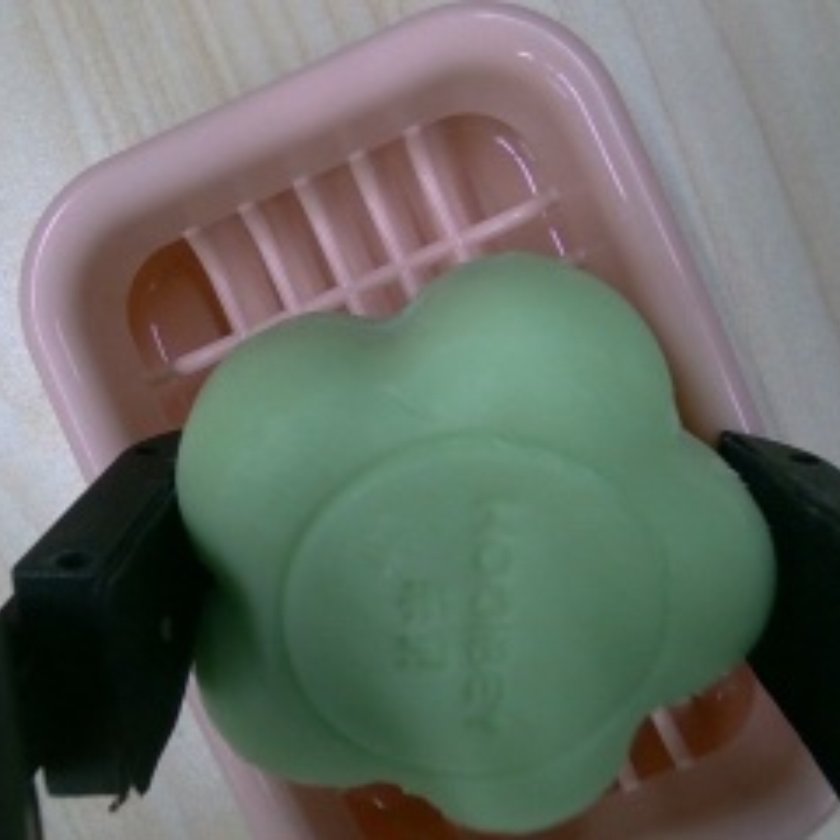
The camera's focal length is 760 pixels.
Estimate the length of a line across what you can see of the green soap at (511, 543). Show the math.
Real span: about 5.5 cm
Edge pixels: (200, 643), (730, 473)
Span in the image = sqrt((730 - 200)^2 + (643 - 473)^2) = 557 px
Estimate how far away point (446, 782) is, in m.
0.07
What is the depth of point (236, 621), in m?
0.07
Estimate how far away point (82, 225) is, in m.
0.10
